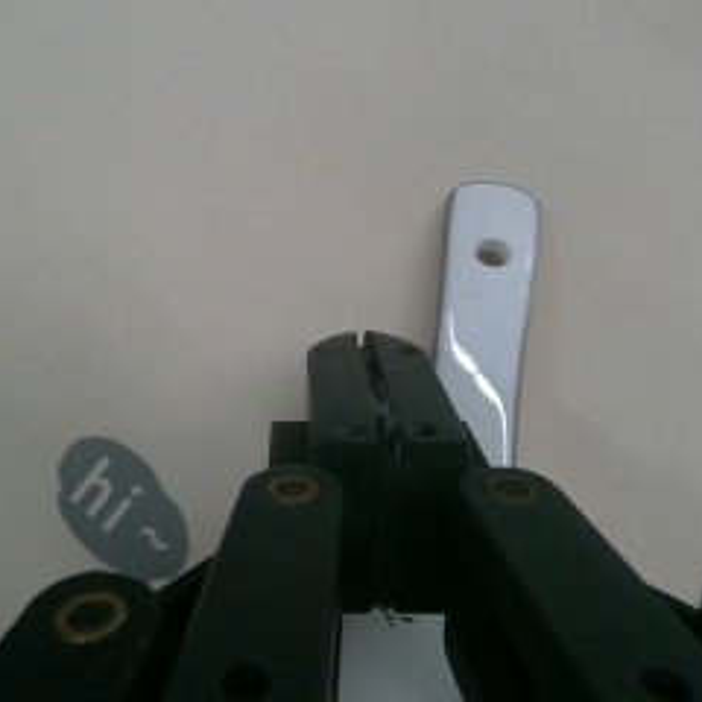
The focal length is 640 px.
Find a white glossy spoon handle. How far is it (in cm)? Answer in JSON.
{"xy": [484, 314], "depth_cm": 12.5}
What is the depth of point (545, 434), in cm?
11.8
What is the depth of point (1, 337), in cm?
13.5
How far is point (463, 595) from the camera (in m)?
0.072
